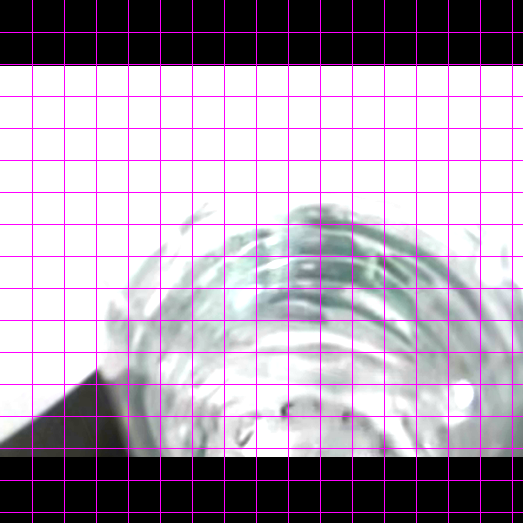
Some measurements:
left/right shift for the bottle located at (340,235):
10 mm to the right.
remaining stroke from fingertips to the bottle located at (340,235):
88 mm.
